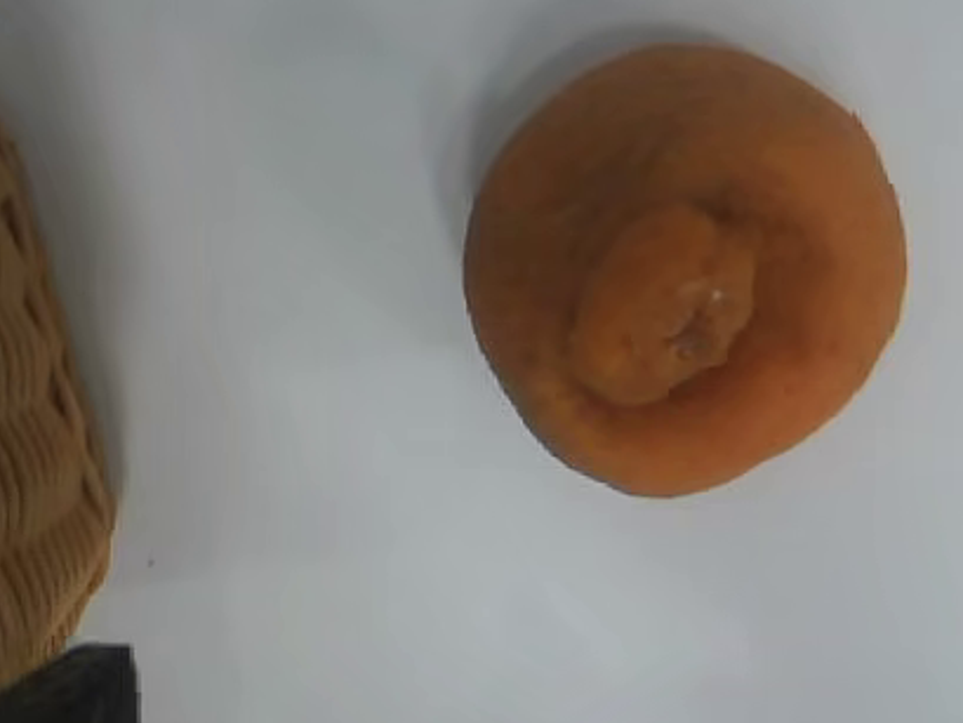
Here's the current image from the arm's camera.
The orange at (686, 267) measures 8 cm across.
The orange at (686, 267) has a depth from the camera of 19 cm.
